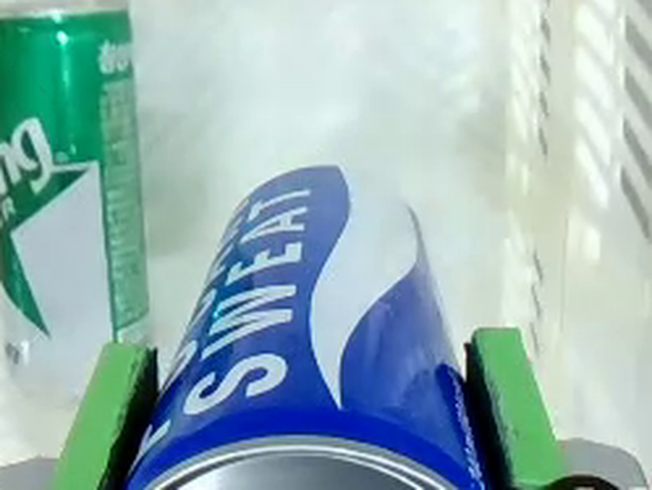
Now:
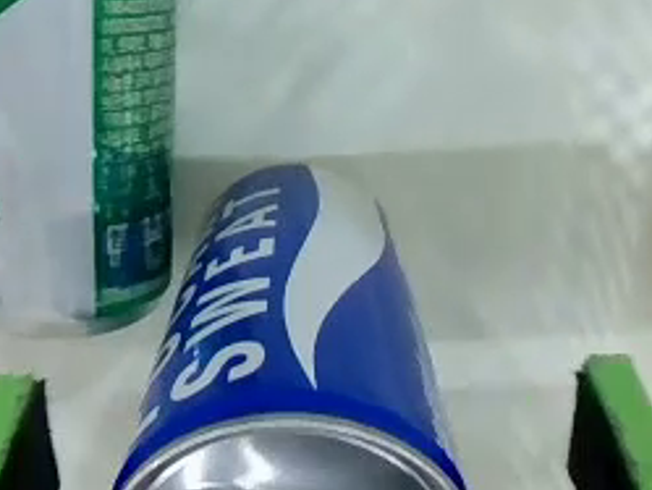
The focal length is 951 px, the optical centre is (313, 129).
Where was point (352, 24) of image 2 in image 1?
[248, 184]
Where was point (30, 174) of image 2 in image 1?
[38, 304]
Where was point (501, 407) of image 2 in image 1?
hidden
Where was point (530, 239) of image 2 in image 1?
hidden
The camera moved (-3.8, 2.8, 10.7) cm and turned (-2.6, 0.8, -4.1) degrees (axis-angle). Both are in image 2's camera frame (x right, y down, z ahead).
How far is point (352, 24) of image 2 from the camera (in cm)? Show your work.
In image 1: (248, 184)
Lens distortion: small
With the camera's turn undone = (248, 184) rotated by (2.6, -0.8, 4.1) degrees = (233, 136)
Disparity in x = 233 − 352 = -119 px
Pixels from centre = 233 − 313 = -80 px
Depth = (focal length × move right − pixels from centre × move ahead) ÷ disparity = (951 × (-3.8) − (-80) × 10.7) ÷ (-119) = (-3613.8 − (-856)) ÷ (-119) = -2757.8 ÷ (-119) = 23.2 cm
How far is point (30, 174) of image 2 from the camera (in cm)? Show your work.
In image 1: (38, 304)
Lens distortion: too large to triangulate
Depth by eye ≈ 19.6 cm
